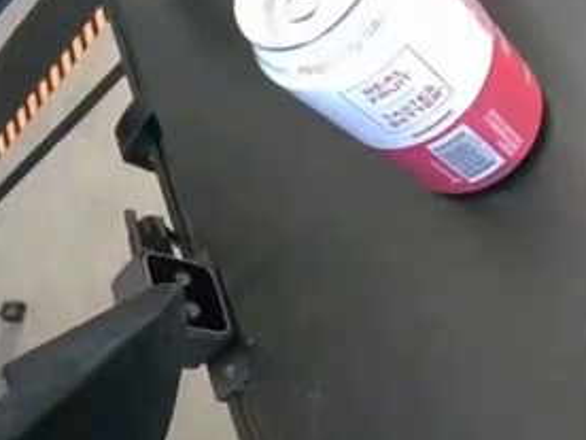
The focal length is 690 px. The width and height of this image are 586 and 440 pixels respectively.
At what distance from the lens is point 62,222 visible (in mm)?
2009

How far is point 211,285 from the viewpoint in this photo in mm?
350

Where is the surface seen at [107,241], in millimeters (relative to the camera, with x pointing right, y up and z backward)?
(-485, -54, -1839)

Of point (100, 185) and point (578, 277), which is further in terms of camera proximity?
point (100, 185)

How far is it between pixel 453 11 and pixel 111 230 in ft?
5.63

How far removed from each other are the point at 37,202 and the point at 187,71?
1839 millimetres

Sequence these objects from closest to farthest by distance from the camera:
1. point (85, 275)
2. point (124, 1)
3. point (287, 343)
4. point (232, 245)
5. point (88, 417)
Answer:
point (88, 417), point (287, 343), point (232, 245), point (124, 1), point (85, 275)

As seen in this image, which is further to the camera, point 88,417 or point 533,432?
point 533,432

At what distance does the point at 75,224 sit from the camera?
1957 millimetres

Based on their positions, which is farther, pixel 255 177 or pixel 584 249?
pixel 255 177

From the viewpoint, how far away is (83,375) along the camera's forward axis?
0.07m

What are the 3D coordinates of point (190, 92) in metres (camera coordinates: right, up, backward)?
(-0.063, 0.079, -0.427)

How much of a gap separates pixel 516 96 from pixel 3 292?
2.09 meters

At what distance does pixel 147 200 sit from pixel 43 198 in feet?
1.68

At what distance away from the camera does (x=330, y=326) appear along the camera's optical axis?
0.31m

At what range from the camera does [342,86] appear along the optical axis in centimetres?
20.6

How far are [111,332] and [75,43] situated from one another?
239.3 cm

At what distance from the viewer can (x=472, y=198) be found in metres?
0.28

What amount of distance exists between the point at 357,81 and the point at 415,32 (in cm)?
2.2

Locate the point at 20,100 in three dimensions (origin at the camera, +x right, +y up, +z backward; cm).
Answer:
(-94.5, 41.6, -242.2)

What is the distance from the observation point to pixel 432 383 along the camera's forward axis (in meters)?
0.27

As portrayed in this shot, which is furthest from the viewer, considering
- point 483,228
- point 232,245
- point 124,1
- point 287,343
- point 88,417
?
point 124,1

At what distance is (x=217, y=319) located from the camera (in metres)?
0.34
